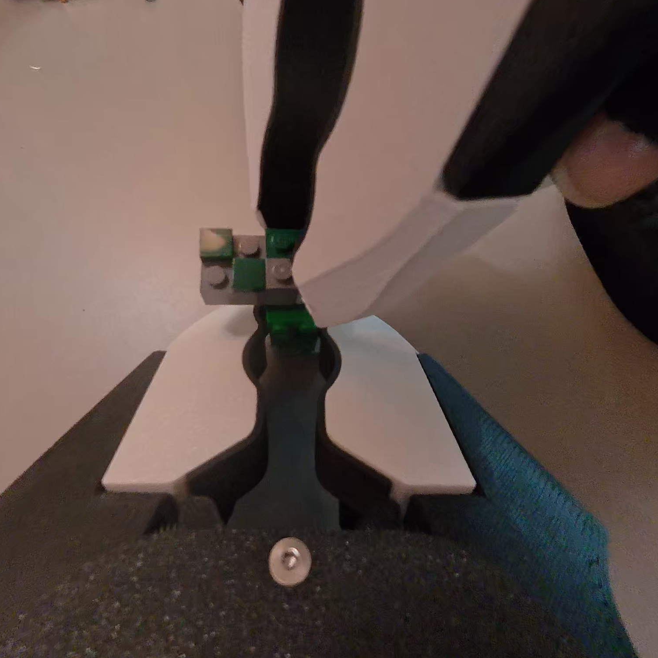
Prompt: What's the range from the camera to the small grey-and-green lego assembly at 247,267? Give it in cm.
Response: 8.6

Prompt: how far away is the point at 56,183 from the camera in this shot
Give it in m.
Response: 0.166

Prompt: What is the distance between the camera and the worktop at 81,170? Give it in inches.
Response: 6.7

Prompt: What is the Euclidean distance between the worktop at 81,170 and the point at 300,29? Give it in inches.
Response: 6.6

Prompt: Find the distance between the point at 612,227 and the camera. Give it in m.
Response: 0.175

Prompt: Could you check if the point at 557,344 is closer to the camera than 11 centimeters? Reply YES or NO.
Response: NO

